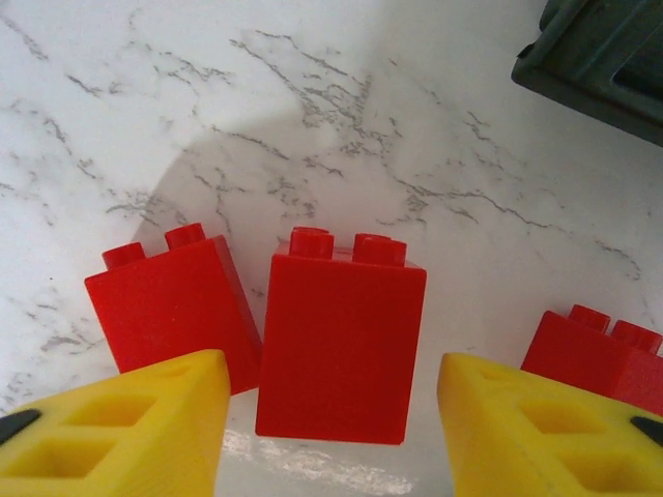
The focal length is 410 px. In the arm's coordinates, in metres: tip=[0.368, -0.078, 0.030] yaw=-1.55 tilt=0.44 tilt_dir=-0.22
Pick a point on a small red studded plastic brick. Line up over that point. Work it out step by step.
Small red studded plastic brick: pixel (344, 305)
Going straight down, the gripper lands at: (334, 373)
Gap right in the image: about 0.001 m
Gap up in the image: about 0.018 m
Image right, in the arm's axes = (cos(yaw), sin(yaw)) = (cos(-1.55), sin(-1.55)) = (0.021, -1.000)
Image up, in the arm's axes = (-sin(yaw), cos(yaw)) = (1.000, 0.021)
Move = gap right * image right + gap up * image up = 0.001 * (0.021, -1.000) + 0.018 * (1.000, 0.021) = (0.018, -0.001) m
Goal = tip + move = (0.368, -0.078) + (0.018, -0.001) = (0.386, -0.079) m
Distance to move = sqrt(0.018^2 + (-0.001)^2) = 0.018 m
Lined up before moving (within 0.02 m)? 0.018 < 0.02, so yes
